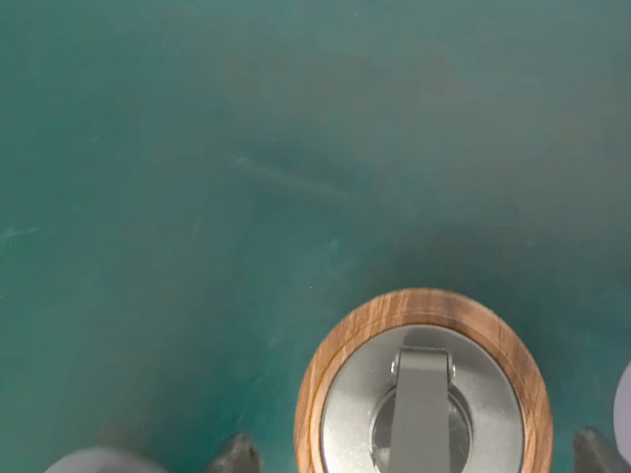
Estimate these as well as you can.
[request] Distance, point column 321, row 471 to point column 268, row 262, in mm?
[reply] About 94 millimeters.
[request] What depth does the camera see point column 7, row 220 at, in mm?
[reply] About 259 millimeters.
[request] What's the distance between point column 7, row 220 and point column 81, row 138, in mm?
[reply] About 53 millimeters.
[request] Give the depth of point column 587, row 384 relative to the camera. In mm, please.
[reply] About 177 millimeters.
